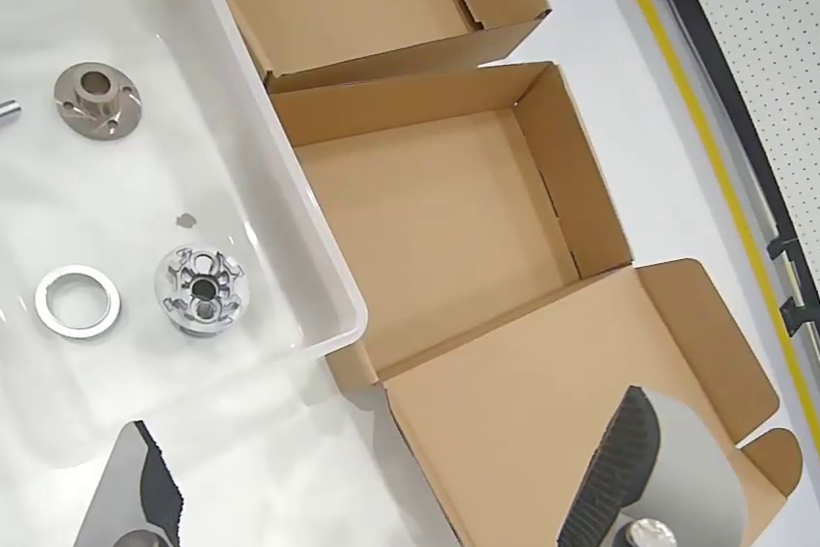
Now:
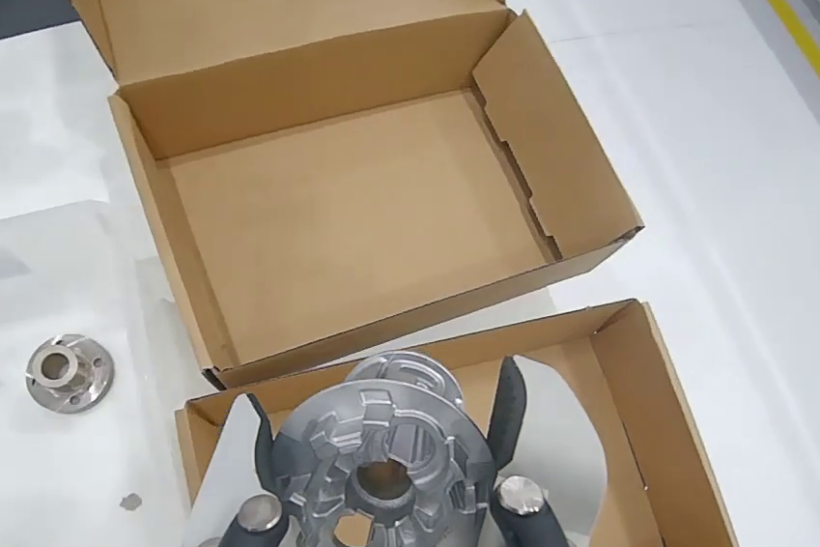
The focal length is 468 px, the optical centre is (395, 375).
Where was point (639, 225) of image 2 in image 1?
[548, 9]
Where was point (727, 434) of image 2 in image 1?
hidden
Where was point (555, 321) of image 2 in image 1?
[503, 74]
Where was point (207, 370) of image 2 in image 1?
[267, 72]
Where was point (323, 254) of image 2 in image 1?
[305, 20]
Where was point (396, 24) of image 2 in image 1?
out of view
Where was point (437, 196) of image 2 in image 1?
out of view
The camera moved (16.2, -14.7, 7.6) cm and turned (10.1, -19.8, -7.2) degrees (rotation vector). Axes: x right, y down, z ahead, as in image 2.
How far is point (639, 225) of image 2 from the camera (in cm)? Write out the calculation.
In image 1: (548, 9)
Lens distortion: too large to triangulate
Depth by eye ≈ 32.1 cm
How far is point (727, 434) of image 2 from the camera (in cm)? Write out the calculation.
In image 1: hidden, so can't triangulate
Depth by eye ≈ 55.6 cm
